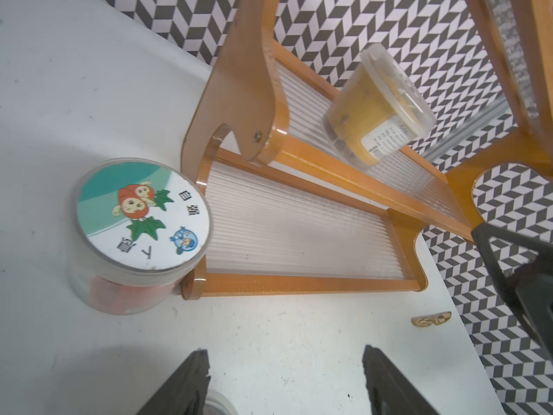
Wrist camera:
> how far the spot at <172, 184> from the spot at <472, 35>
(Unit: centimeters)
70.3
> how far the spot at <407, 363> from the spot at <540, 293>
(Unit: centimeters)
30.8
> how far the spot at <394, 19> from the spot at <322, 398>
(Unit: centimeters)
61.9
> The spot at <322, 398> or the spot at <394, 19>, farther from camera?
spot at <394, 19>
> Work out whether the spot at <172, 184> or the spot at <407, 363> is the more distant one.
spot at <407, 363>
